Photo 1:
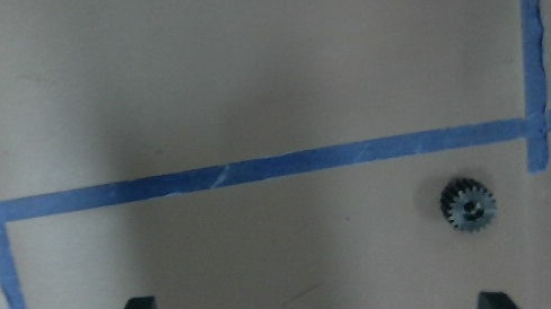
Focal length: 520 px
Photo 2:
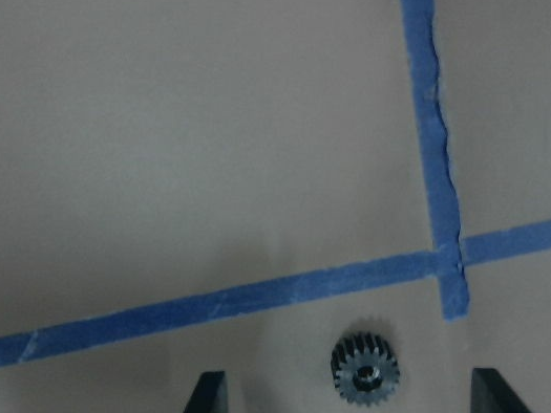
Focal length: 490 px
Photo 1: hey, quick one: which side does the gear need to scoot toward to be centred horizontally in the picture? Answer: left
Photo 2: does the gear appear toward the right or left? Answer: right
